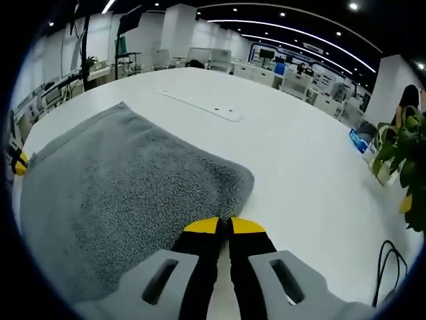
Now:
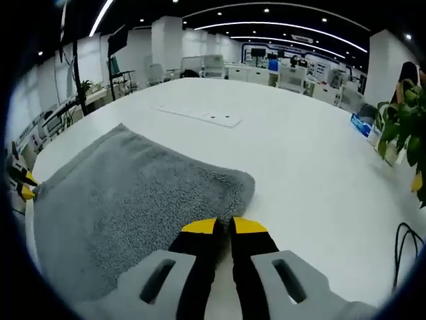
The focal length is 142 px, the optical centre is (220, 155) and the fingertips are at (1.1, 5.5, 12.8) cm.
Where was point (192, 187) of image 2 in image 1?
[190, 175]
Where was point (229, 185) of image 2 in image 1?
[229, 179]
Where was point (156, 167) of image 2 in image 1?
[155, 150]
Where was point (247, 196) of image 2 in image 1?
[246, 194]
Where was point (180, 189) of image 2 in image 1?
[178, 176]
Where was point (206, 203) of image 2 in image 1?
[205, 196]
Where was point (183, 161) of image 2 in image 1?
[183, 148]
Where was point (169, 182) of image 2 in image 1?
[167, 167]
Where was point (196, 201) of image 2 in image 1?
[194, 191]
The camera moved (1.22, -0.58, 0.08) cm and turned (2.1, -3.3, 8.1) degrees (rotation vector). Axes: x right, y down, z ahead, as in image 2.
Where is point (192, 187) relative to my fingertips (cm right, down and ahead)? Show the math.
Match in image 1: (190, 175)
Lens distortion: too large to triangulate
Depth by eye ~ 15.2 cm
Right of the camera = (x - centre x) * depth / focal length = (192 - 220) * 15.2 / 142 = -3.0 cm
Down from the camera = (y - centre y) * depth / focal length = (187 - 155) * 15.2 / 142 = 3.4 cm
From the fingertips = (right, down, depth) - fingertips = (-3.0, 3.4, 15.2) - (1.1, 5.5, 12.8) = (-4.1, -2.1, 2.4) cm
Between the fingers? no
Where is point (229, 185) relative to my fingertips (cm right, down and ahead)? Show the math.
Match in image 1: (229, 179)
Lens distortion: too large to triangulate
Depth by eye ~ 14.5 cm
Right of the camera ~ 1.0 cm
Down from the camera ~ 3.2 cm
From the fingertips = (right, down, depth) - fingertips = (1.0, 3.2, 14.5) - (1.1, 5.5, 12.8) = (-0.1, -2.3, 1.7) cm
Between the fingers? no
